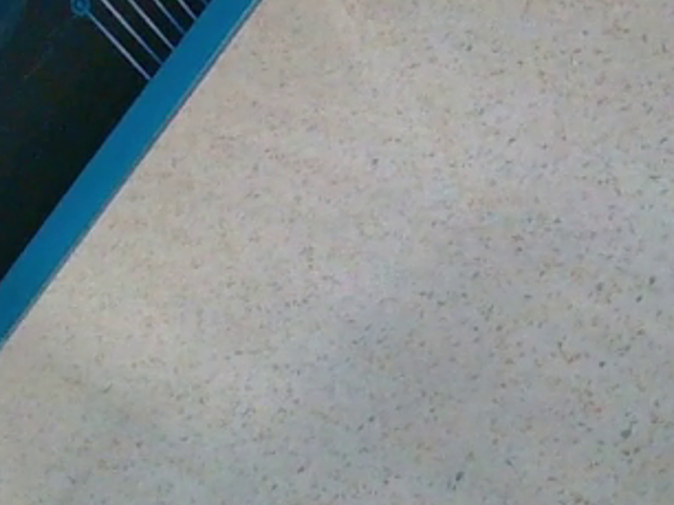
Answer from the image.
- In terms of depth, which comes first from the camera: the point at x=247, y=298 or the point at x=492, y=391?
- The point at x=492, y=391 is the nearer one.
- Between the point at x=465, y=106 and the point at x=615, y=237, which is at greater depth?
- The more distant is the point at x=465, y=106.
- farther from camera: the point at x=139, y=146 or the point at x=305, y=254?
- The point at x=139, y=146 is the more distant one.
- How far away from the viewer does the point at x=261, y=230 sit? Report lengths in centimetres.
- Roughly 60.7 cm from the viewpoint.
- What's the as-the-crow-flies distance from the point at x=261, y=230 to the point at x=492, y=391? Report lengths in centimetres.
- I get 22.0 cm.
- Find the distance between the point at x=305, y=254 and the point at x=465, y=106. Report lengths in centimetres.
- About 14.5 cm.
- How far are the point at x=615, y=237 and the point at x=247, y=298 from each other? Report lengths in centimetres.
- Straight line: 24.0 cm.
